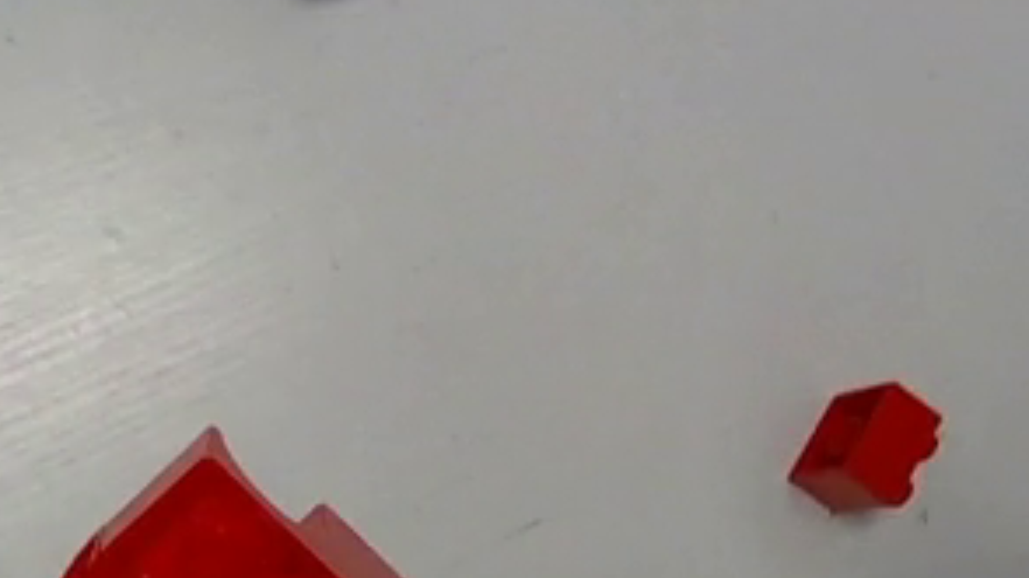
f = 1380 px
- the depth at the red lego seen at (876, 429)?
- Approx. 0.39 m.
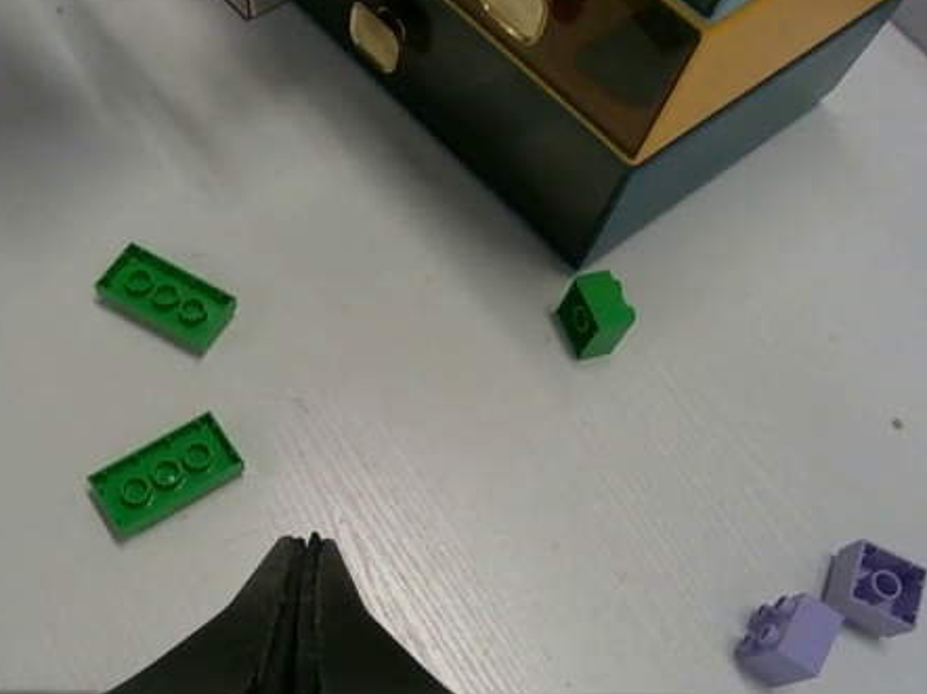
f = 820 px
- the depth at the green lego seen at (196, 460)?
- Approx. 0.38 m.
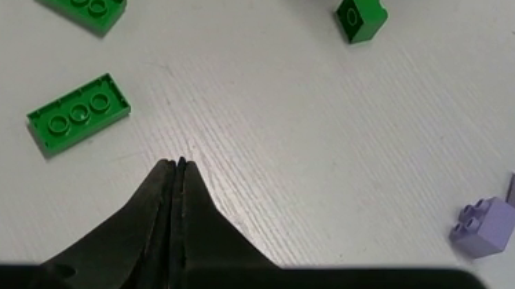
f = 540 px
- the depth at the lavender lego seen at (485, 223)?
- Approx. 0.35 m.
